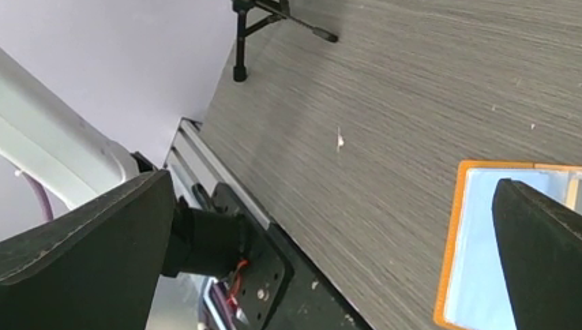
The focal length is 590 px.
distance from camera to the surface at 42,7 in inches? No need to be exact.

29

Who is nearer to the camera, the surface at 117,153 or the surface at 276,74?

surface at 117,153

Work out how far the surface at 176,213 is from the camera's viewpoint. (in inches) No need to be exact.

22

Determine whether the surface at 278,289 is positioned farther from the camera than the surface at 119,21. Reply YES or NO.

NO

Give the 3D distance separating the surface at 176,213 and the surface at 276,74. (in inches) No need to be exact.

7

How far does the surface at 499,67 lie from the point of view of this shot in inches? No need to be exact.

15

